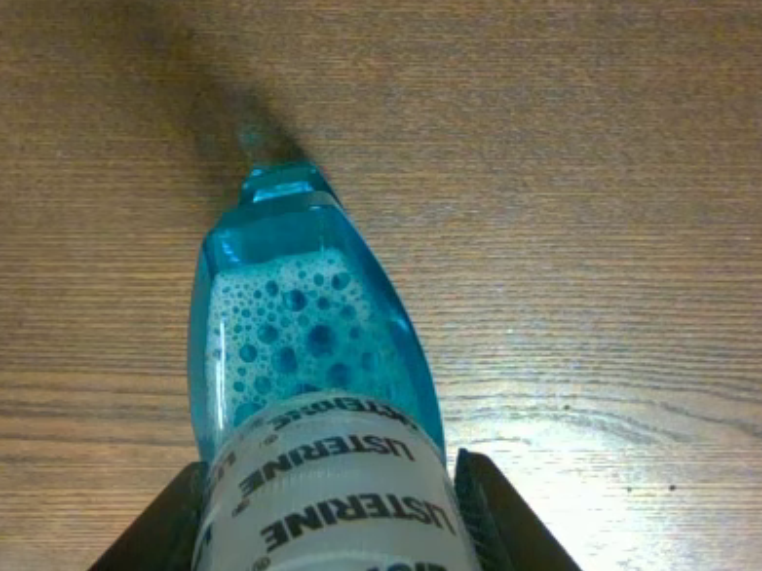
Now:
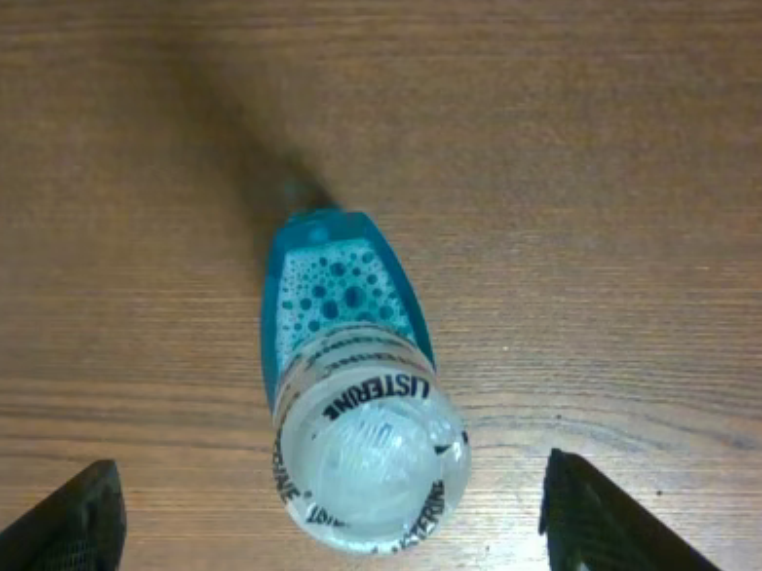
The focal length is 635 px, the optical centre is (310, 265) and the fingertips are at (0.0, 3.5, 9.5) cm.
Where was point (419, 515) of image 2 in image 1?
out of view
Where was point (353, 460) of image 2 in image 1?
out of view
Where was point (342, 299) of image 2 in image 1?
[302, 344]
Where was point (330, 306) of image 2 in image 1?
[285, 356]
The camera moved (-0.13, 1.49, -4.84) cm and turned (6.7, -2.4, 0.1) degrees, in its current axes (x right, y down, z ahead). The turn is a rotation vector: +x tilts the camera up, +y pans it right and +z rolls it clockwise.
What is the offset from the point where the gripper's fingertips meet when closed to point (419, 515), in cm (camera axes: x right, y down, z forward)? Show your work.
Same point in image 1: out of view, so can't triangulate
Depth by eye ~ 9.9 cm
Right of the camera = (x - centre x) * depth / focal length = (419 - 310) * 9.9 / 635 = 1.7 cm
Down from the camera = (y - centre y) * depth / focal length = (515 - 265) * 9.9 / 635 = 3.9 cm
From the fingertips = (right, down, depth) - fingertips = (1.7, 3.9, 9.9) - (0.0, 3.5, 9.5) = (1.7, 0.4, 0.4) cm
Between the fingers? yes
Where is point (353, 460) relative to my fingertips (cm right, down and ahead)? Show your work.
Same point in image 1: out of view, so can't triangulate
Depth by eye ~ 9.8 cm
Right of the camera = (x - centre x) * depth / focal length = (353 - 310) * 9.8 / 635 = 0.7 cm
Down from the camera = (y - centre y) * depth / focal length = (460 - 265) * 9.8 / 635 = 3.0 cm
From the fingertips = (right, down, depth) - fingertips = (0.7, 3.0, 9.8) - (0.0, 3.5, 9.5) = (0.7, -0.5, 0.3) cm
Between the fingers? yes
